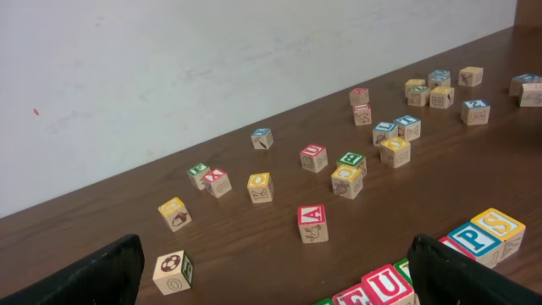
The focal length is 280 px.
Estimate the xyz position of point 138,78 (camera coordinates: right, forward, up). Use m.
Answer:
(-0.257, 0.522, 0.143)

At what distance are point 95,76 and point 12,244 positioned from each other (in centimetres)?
31.0

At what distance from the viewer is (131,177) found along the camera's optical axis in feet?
1.808

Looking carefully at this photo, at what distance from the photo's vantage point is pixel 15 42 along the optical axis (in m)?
0.439

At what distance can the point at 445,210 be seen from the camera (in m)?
0.307

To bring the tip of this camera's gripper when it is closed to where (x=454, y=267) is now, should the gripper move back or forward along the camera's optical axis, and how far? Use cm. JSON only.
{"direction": "back", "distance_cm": 2.6}

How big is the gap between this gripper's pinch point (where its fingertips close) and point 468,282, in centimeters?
5.6

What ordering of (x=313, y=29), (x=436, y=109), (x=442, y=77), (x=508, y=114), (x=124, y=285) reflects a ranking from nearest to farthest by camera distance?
(x=124, y=285)
(x=508, y=114)
(x=436, y=109)
(x=442, y=77)
(x=313, y=29)

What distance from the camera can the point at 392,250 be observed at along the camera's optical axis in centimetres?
27.9

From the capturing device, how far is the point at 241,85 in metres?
0.601

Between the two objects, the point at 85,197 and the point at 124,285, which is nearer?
the point at 124,285

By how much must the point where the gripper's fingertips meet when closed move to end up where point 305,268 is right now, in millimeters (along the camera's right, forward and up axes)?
(34, 189, -86)

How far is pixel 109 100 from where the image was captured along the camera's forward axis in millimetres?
518

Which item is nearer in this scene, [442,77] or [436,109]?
[436,109]

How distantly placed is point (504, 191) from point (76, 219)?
621 mm

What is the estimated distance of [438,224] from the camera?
0.293 meters

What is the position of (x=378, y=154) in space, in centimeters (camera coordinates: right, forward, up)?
(16.4, 42.5, -0.2)

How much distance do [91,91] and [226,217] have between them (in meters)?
0.359

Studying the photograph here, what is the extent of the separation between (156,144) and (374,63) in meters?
0.565

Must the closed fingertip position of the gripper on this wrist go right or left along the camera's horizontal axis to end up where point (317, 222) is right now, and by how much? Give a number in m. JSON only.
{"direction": "right", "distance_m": 0.048}

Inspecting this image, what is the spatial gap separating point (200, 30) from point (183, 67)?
0.077 meters

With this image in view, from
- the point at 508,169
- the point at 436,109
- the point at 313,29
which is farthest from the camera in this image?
the point at 313,29

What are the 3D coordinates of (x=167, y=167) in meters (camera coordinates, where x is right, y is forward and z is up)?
(-0.213, 0.552, -0.028)

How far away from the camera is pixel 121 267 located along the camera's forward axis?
8.5 cm

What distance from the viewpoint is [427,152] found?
15.92 inches

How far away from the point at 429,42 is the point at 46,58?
0.871m

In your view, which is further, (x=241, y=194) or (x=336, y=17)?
(x=336, y=17)
